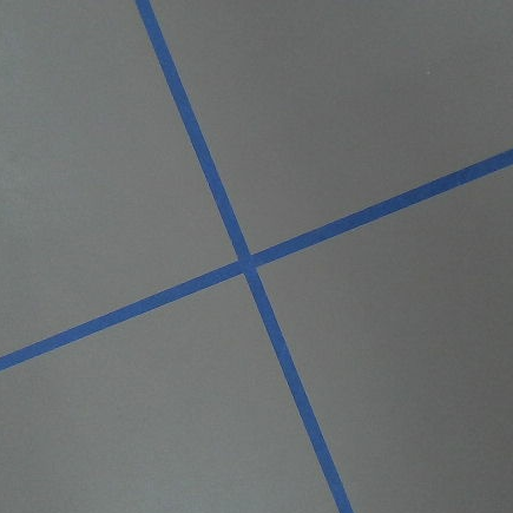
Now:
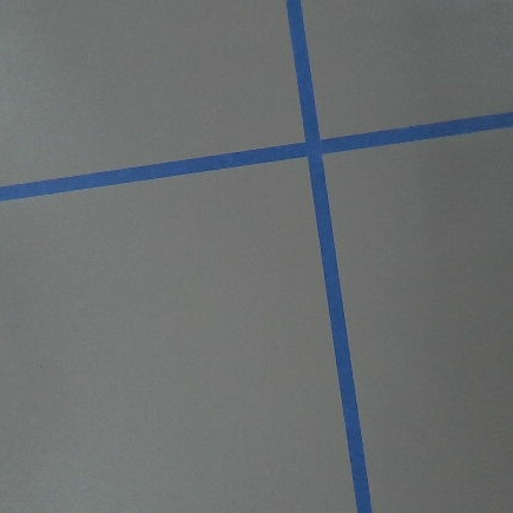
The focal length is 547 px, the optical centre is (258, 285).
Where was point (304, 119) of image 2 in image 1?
[232, 240]
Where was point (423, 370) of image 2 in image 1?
[393, 439]
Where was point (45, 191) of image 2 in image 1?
[33, 353]
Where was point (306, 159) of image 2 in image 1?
[242, 275]
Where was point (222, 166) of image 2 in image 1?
[172, 299]
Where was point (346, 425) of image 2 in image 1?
[335, 499]
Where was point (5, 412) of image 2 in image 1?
out of view
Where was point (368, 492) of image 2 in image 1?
out of view
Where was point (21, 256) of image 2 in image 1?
[30, 410]
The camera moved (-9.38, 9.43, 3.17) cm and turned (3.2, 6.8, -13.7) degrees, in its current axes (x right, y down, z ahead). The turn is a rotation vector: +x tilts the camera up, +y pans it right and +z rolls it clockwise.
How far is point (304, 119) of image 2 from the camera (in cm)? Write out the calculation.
Match in image 1: (232, 240)
Lens distortion: small
Without the rotation = (232, 240) rotated by (-3.2, -6.8, 13.7) degrees = (175, 257)
Disparity in y = 257 - 119 = 138 px
Pixels from centre = 257 - 285 = -28 px
Depth = (focal length * move down - pixels from centre * move ahead) / disparity = (547 * 9.43 - (-28) * 3.17) / 138 = (5158.21 - (-88.76)) / 138 = 5246.97 / 138 = 38.0 cm
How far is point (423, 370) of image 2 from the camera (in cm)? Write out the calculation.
Match in image 1: (393, 439)
Lens distortion: small
Without the rotation = (393, 439) rotated by (-3.2, -6.8, 13.7) degrees = (285, 489)
Disparity in x = 285 - 423 = -138 px
Pixels from centre = 285 - 258 = 27 px
Depth = (focal length * move right - pixels from centre * move ahead) / disparity = (547 * (-9.38) - 27 * 3.17) / (-138) = (-5130.86 - 85.59) / (-138) = -5216.45 / (-138) = 37.8 cm
